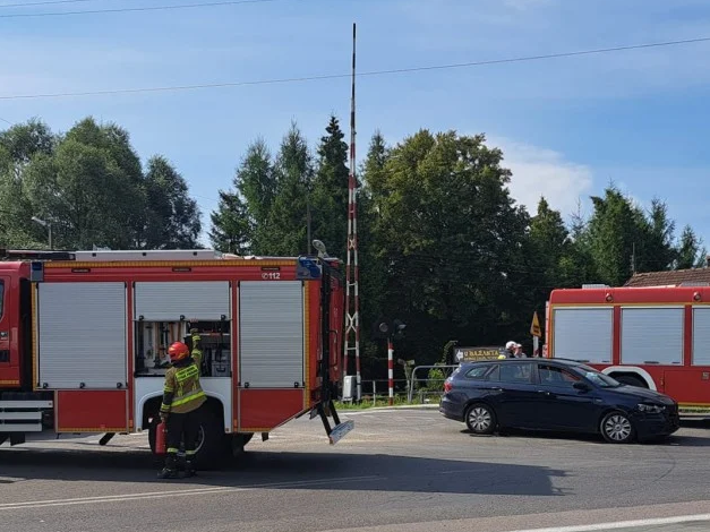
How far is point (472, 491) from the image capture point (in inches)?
404

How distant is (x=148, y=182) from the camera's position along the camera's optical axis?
5521 centimetres

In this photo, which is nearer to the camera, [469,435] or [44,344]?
[44,344]

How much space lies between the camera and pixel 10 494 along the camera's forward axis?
33.2 feet

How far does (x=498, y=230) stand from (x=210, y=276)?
45.3 metres

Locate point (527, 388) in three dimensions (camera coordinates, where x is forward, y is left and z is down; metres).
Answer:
(16.09, -2.87, 2.05)

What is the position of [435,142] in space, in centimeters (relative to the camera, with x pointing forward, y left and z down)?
(5613, -465, -716)

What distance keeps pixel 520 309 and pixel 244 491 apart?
4717 cm

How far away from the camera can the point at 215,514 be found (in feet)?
29.4

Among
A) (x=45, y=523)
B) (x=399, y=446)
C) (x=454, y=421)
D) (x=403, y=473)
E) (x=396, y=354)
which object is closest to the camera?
(x=45, y=523)

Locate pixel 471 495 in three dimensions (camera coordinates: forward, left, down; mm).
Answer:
(10053, -1219, 2397)

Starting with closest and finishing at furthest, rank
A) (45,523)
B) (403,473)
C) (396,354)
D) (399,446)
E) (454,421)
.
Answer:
(45,523)
(403,473)
(399,446)
(454,421)
(396,354)

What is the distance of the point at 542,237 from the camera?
62.8 metres

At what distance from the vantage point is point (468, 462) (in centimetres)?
1269

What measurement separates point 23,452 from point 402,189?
42249mm

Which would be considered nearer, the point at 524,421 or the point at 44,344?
the point at 44,344

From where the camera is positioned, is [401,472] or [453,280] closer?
[401,472]

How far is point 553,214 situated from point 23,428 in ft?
183

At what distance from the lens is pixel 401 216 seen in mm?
54586

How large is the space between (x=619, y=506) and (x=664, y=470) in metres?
2.87

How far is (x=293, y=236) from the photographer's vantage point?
172 feet

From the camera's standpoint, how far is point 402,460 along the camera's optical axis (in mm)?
12945

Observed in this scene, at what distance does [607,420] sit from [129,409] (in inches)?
300
